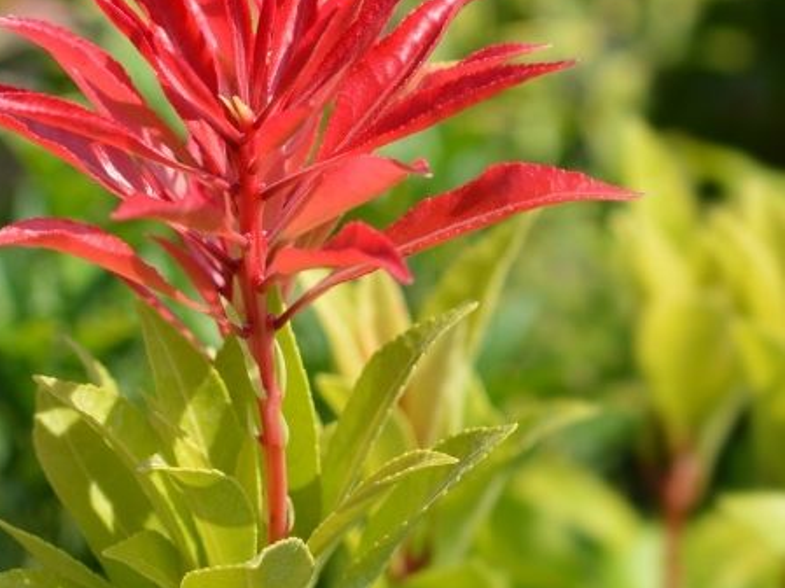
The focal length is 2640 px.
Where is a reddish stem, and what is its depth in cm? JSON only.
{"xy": [263, 340], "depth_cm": 42.0}
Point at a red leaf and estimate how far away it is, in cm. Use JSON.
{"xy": [37, 121], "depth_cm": 40.6}
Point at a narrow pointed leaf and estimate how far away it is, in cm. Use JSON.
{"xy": [399, 527], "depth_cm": 42.7}
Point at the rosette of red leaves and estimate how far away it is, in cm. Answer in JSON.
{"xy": [257, 111], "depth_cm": 41.1}
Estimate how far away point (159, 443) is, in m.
0.442
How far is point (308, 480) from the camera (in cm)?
44.9
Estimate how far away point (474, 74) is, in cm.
40.9
